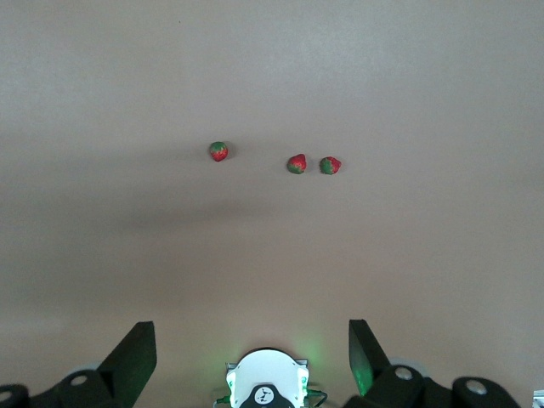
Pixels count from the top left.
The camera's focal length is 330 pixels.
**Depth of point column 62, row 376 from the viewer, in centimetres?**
~77.9 centimetres

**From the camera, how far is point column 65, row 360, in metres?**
~0.764 metres

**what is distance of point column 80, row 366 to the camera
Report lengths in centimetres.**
~77.0 centimetres

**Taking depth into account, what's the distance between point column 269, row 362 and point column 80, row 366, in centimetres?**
~45.4 centimetres

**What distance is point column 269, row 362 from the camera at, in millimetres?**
~706 millimetres

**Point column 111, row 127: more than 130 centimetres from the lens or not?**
no

